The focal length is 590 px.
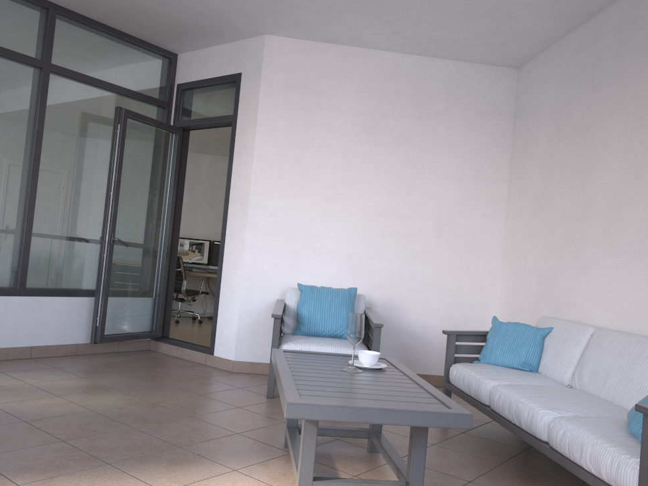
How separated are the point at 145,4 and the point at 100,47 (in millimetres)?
767

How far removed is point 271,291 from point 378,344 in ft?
3.94

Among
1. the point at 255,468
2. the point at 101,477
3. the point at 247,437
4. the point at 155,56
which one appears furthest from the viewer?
the point at 155,56

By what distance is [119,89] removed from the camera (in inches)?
209

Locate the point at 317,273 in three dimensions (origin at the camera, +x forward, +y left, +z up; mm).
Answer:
(5067, 60, -260)

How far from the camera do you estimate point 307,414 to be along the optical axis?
7.07 feet

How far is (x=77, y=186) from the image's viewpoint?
5.06 meters

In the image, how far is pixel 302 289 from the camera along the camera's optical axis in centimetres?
470

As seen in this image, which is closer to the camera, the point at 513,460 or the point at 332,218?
the point at 513,460

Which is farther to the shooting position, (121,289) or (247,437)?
(121,289)

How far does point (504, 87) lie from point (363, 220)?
69.9 inches

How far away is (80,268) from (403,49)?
3.40 m

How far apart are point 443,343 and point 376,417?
314cm

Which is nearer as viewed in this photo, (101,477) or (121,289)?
(101,477)

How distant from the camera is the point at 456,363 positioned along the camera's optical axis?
406cm

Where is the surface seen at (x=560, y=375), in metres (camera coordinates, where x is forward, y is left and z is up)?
(3.58, -1.43, -0.80)

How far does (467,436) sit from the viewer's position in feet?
12.0

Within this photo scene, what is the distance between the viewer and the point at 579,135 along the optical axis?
13.8 ft

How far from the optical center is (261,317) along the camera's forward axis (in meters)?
5.00

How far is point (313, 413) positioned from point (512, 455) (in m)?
1.75

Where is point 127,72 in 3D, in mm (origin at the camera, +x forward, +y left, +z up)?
(5377, 1805, 1562)

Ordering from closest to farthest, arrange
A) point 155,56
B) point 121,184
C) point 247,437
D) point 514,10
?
1. point 247,437
2. point 514,10
3. point 121,184
4. point 155,56

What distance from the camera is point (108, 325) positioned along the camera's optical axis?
506 cm
